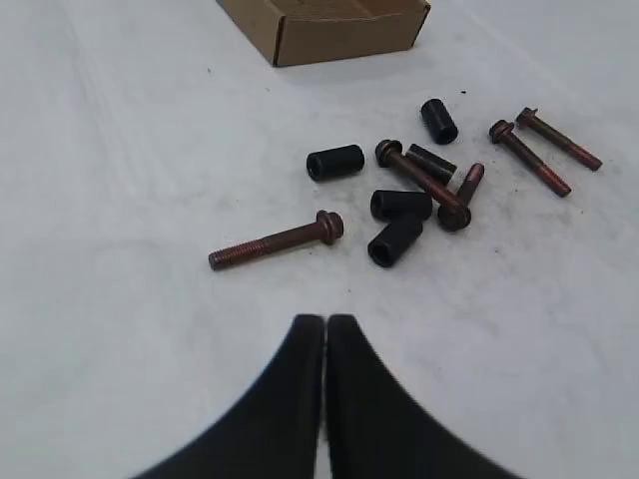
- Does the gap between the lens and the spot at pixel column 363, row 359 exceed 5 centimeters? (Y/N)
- Y
